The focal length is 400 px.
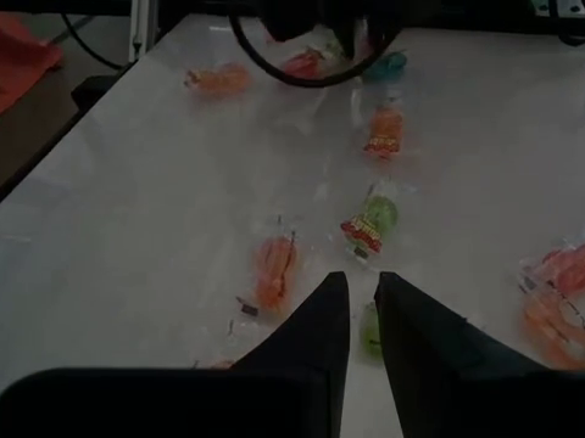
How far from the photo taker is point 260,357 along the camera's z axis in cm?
6.1

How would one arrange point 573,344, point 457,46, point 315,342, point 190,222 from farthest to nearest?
point 457,46 > point 190,222 > point 573,344 > point 315,342

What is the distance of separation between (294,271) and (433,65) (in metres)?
0.267

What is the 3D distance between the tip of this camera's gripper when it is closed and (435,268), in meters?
0.133

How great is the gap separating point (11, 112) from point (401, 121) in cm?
224.9

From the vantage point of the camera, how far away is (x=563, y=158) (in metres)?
0.272

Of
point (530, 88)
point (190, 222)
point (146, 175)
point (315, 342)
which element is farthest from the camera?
point (530, 88)

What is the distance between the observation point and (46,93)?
2088 mm

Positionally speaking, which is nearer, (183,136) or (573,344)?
(573,344)

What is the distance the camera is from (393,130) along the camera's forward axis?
30.5 centimetres

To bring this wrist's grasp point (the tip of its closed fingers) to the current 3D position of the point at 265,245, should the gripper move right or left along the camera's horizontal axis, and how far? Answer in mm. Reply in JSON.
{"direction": "left", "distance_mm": 36}

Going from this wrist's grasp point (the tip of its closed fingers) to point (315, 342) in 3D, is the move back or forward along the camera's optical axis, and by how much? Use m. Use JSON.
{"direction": "back", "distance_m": 0.042}

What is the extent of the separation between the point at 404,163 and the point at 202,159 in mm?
151

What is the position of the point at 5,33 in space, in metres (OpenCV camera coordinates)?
(-1.359, -0.884, 1.992)

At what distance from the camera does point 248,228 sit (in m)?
0.257

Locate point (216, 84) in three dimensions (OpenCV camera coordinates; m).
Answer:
(-0.067, -0.119, 0.356)

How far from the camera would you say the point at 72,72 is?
87.04 inches

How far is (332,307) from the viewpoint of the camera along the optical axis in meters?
0.080

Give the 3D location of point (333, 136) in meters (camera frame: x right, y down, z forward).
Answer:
(0.033, -0.065, 0.311)

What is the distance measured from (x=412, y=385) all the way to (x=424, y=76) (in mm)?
345

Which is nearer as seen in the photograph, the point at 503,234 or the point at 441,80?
the point at 503,234

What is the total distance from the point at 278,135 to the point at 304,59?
0.109 meters

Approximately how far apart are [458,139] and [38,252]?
303 mm

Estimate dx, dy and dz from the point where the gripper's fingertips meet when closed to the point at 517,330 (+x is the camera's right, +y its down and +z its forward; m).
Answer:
(0.096, 0.039, 0.087)

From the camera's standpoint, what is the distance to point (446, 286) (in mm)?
216

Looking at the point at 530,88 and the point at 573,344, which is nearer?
the point at 573,344

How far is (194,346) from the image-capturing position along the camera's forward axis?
0.685 ft
